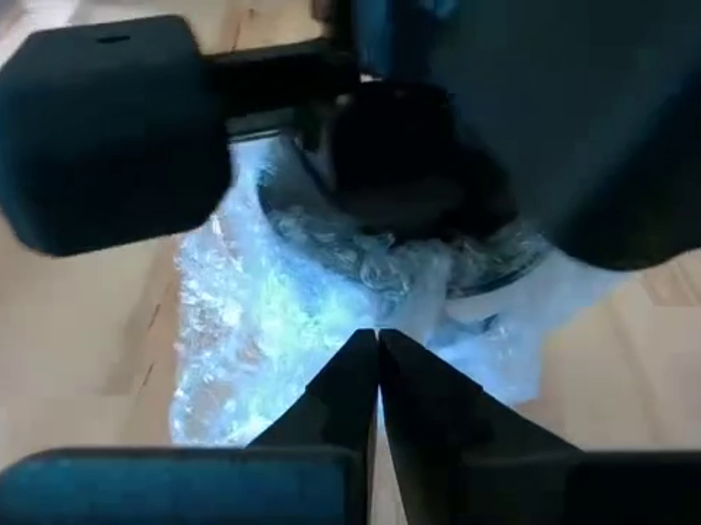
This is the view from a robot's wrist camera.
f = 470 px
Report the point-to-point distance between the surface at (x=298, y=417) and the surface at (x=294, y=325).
70 millimetres.
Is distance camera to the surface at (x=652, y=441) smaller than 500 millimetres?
Yes.
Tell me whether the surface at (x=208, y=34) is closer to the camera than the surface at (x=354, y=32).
No.
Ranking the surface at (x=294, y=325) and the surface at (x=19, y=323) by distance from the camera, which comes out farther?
The surface at (x=19, y=323).
